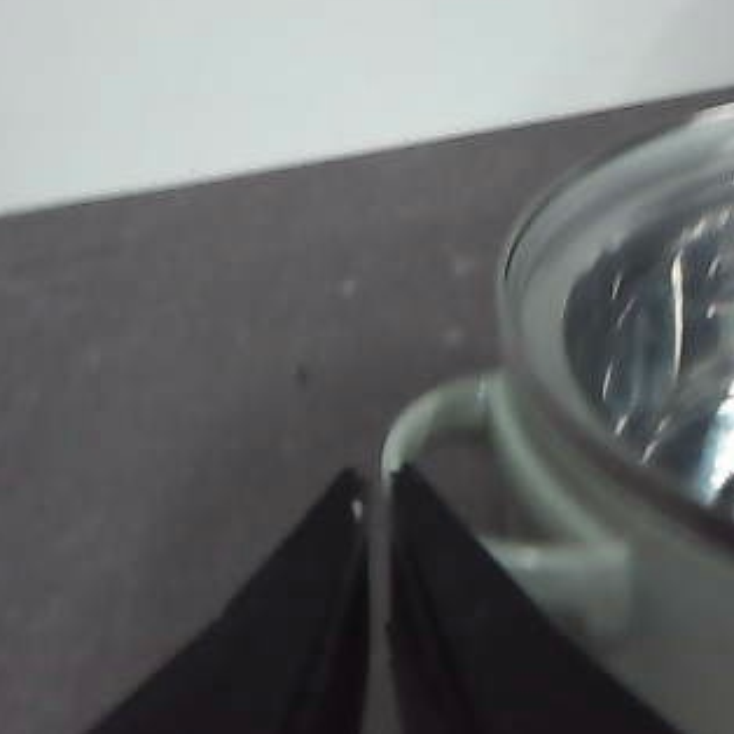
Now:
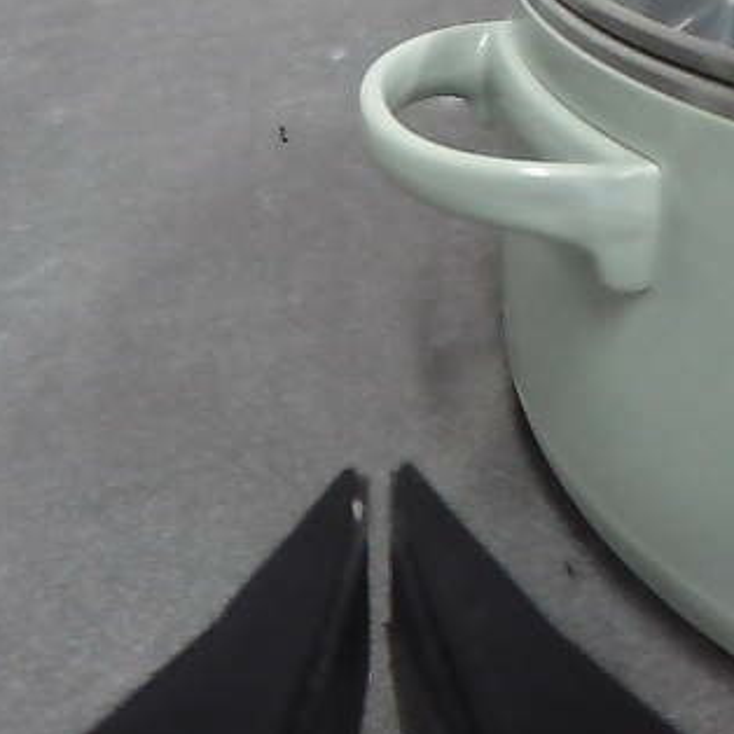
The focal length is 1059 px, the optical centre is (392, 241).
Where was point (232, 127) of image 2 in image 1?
[255, 369]
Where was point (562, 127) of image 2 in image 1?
[547, 501]
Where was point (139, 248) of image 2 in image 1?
[176, 503]
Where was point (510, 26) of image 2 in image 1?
[502, 384]
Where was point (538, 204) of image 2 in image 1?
[532, 576]
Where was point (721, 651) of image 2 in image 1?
out of view
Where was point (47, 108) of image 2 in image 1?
[85, 352]
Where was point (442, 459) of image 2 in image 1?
hidden
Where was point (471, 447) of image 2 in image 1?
hidden
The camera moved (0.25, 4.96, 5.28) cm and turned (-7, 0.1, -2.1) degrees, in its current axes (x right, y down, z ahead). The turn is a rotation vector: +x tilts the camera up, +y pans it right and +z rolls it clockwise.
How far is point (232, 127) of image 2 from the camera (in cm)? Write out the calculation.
Match in image 1: (255, 369)
Lens distortion: small
Without the rotation = (255, 369) rotated by (7, -0.1, 2.1) degrees = (252, 234)
Disparity in y = 234 - 127 = 107 px
Pixels from centre = 234 - 241 = -7 px
Depth = (focal length × move down - pixels from centre × move ahead) / disparity = (1059 × 4.96 - (-7) × 5.28) / 107 = (5252.64 - (-36.96)) / 107 = 5289.6 / 107 = 49.4 cm
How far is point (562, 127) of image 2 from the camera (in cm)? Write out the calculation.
Match in image 1: (547, 501)
Lens distortion: small
Without the rotation = (547, 501) rotated by (7, -0.1, 2.1) degrees = (535, 372)
Disparity in y = 372 - 127 = 245 px
Pixels from centre = 372 - 241 = 131 px
Depth = (focal length × move down - pixels from centre × move ahead) / disparity = (1059 × 4.96 - 131 × 5.28) / 245 = (5252.64 - 691.68) / 245 = 4560.96 / 245 = 18.6 cm
